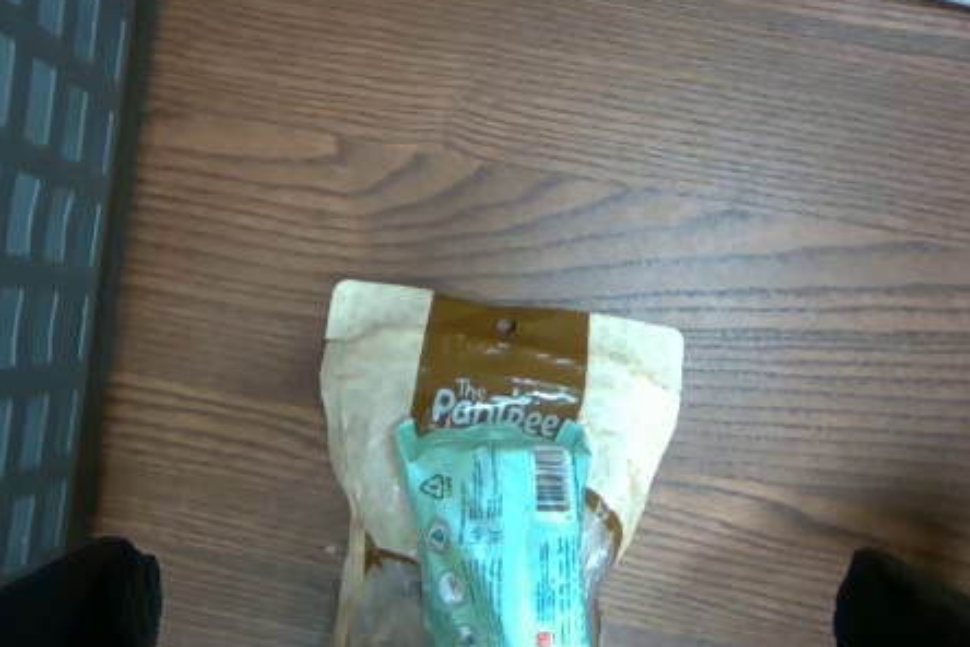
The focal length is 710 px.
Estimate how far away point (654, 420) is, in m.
0.304
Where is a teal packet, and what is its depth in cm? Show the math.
Position in the image: (494, 477)
Edges: (421, 572), (583, 568)
Apparent span = sqrt((583 - 421)**2 + (572 - 568)**2) = 162 px
True span ~ 6.1 cm
Distance from the camera = focal length * true span / apparent span = 710 * 6.1 / 162 = 26.7 cm
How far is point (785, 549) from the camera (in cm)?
31.2
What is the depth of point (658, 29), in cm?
31.7
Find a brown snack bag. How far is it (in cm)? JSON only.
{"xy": [446, 361], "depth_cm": 29.3}
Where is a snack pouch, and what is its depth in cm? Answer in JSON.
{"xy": [510, 381], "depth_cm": 29.1}
